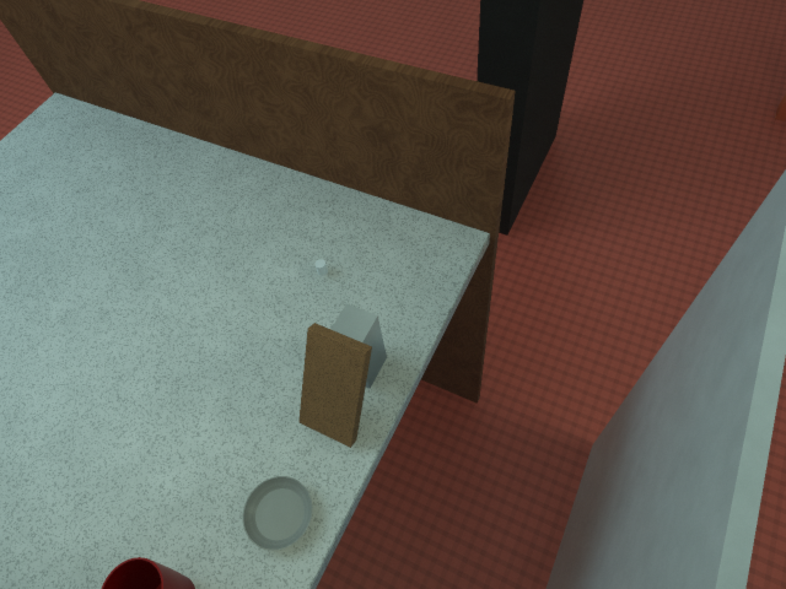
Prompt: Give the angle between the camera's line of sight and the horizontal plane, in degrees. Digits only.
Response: 58

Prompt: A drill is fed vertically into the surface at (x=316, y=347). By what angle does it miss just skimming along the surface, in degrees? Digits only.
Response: 31

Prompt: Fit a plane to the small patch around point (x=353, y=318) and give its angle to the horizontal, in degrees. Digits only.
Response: 0

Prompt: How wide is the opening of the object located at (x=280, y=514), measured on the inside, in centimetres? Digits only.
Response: 9.4

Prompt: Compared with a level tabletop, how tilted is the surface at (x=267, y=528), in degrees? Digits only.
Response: 1

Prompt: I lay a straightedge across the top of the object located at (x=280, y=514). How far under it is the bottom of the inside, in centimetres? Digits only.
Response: 1.2

